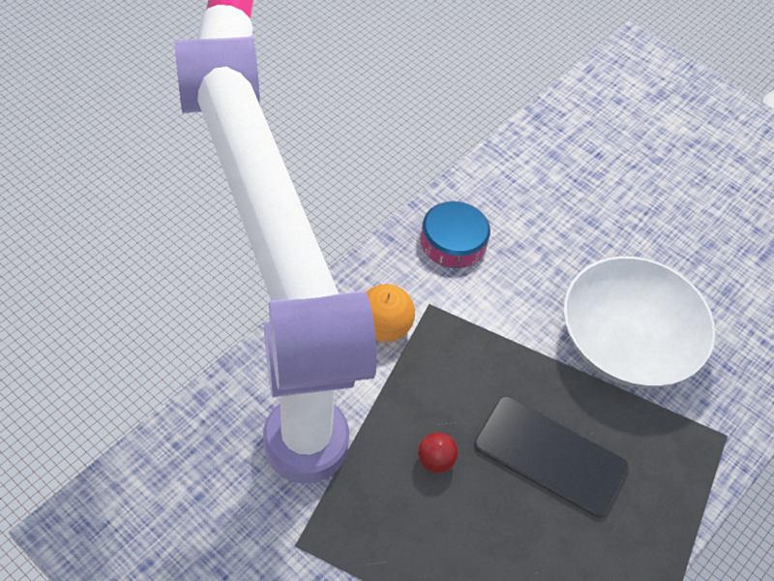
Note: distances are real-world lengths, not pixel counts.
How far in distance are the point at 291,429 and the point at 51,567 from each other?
0.275m

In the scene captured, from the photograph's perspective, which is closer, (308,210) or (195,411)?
(195,411)

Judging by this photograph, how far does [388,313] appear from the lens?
1.130 m

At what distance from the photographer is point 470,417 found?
1.128 metres

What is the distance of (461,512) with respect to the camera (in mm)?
1064

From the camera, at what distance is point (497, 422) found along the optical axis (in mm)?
1118

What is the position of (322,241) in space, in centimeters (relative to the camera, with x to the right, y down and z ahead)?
(-13.2, -10.0, 205.4)

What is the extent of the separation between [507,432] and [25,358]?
42.90 inches

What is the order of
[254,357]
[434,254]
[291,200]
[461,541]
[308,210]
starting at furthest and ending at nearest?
[308,210] > [434,254] > [254,357] > [461,541] > [291,200]

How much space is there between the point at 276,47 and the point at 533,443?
1513 millimetres

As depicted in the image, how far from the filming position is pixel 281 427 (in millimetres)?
1057

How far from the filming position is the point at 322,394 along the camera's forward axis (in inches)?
37.34

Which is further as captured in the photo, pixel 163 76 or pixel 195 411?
pixel 163 76

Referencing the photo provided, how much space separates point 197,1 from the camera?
2.426 metres

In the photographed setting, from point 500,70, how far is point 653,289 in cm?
127.2

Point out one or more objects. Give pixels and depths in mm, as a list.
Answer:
- ball [437, 452]: 1056 mm
- phone [551, 456]: 1100 mm

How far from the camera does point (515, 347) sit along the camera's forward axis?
118.5cm

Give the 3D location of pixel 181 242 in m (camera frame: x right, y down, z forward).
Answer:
(-0.415, -0.097, 2.025)
